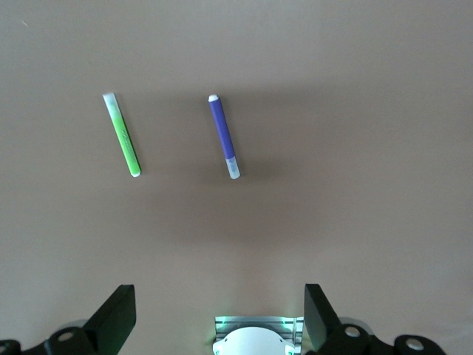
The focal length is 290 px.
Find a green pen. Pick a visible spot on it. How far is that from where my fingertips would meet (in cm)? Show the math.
Where the fingertips would meet: at (220, 289), depth ≈ 16.4 cm
Green pen: at (109, 97), depth ≈ 41.0 cm
Ahead = object depth − fingertip depth = 41.0 − 16.4 = 24.6 cm
Right of the fingertips ≈ -17.6 cm
Down from the fingertips ≈ -18.1 cm
Total distance = √(ahead² + right² + down²) = √(24.6² + (-17.6)² + (-18.1)²) = 35.2 cm
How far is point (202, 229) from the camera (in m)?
0.52
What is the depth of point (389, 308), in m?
0.59
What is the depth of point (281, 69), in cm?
38.8
